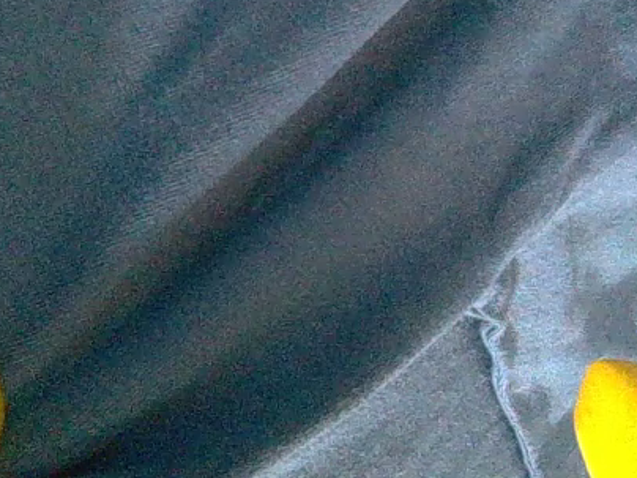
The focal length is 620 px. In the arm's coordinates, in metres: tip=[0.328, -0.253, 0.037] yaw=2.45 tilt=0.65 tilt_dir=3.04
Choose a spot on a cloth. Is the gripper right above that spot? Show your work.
Cloth: pixel (204, 111)
Where the gripper would land: (230, 348)
Offset right in the image ≈ -0.006 m
Offset up in the image ≈ 0.042 m
Image right, in the arm's axes = (cos(yaw), sin(yaw)) = (cos(2.45), sin(2.45)) = (-0.770, 0.638)
Image up, in the arm's axes = (-sin(yaw), cos(yaw)) = (-0.638, -0.770)
Move = offset right × image right + offset up × image up = -0.006 × (-0.770, 0.638) + 0.042 × (-0.638, -0.770) = (-0.022, -0.036) m
Goal = tip + move = (0.328, -0.253) + (-0.022, -0.036) = (0.306, -0.289) m
Length of the move = √((-0.022)² + (-0.036)²) = 0.042 m
Lined up (within 0.02 m)? 0.042 ≥ 0.02, so no
